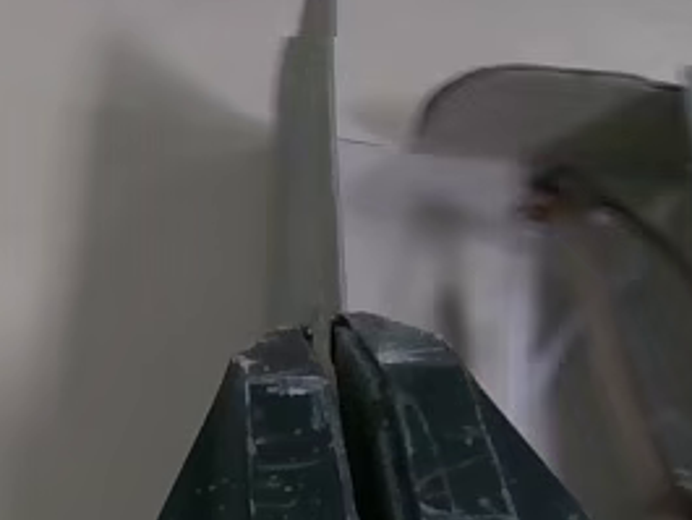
Question: Is it pixel (254,516) or pixel (110,160) that's closer to the camera?
Answer: pixel (254,516)

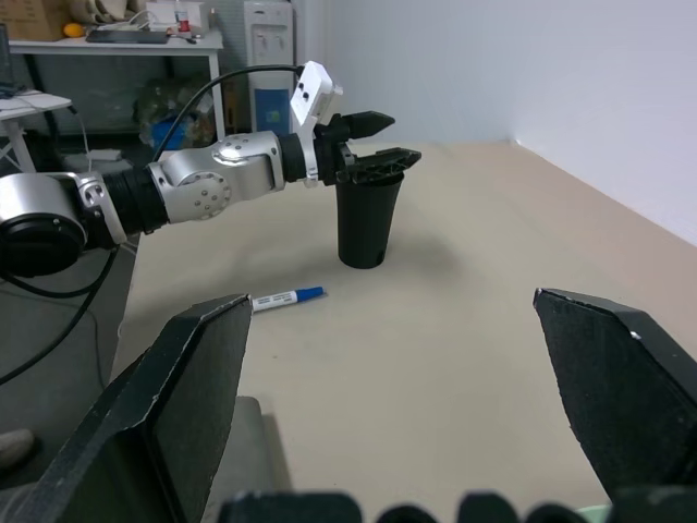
Question: Is it pixel (585,429) or pixel (63,262) that's closer to the camera?
Answer: pixel (585,429)

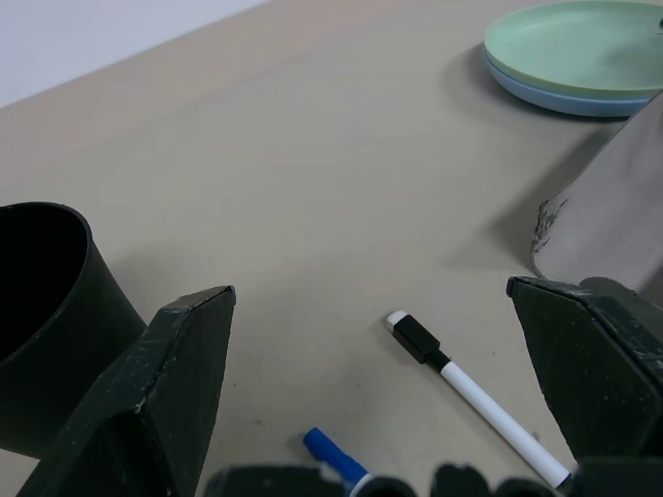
Question: Is it pixel (201,39) or pixel (282,420) that's closer to the camera?
Answer: pixel (282,420)

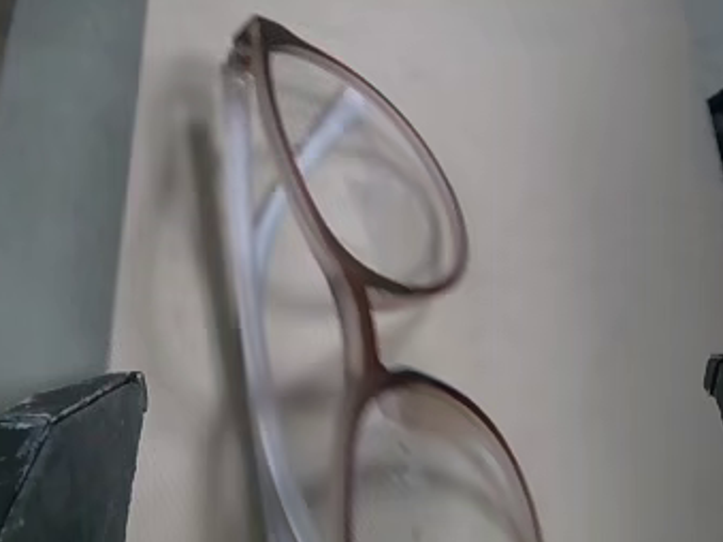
Question: Is it pixel (37,291) or pixel (175,62) that's closer to the camera?
Answer: pixel (37,291)

